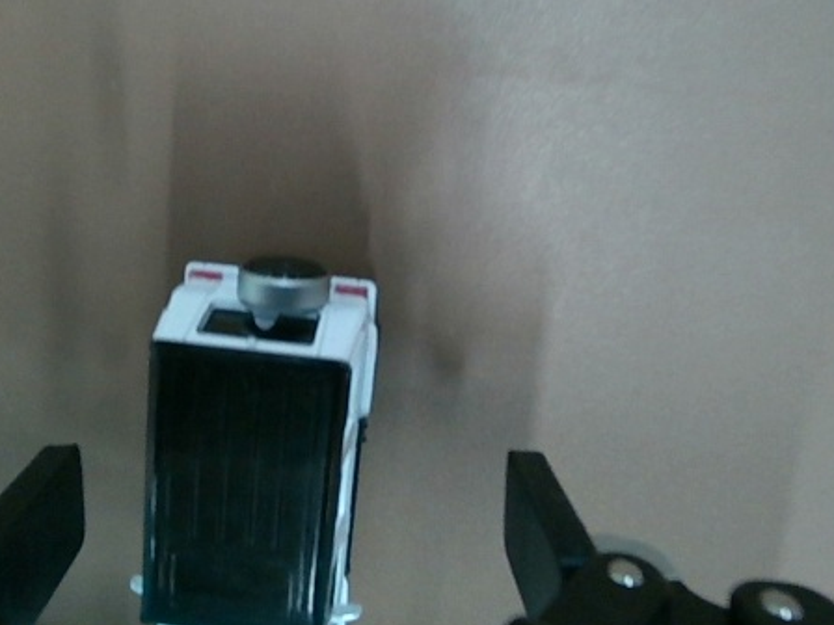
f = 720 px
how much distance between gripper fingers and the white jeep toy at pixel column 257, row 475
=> 0.5 inches, roughly.
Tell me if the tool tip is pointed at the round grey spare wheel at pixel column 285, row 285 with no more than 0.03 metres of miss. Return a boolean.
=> false
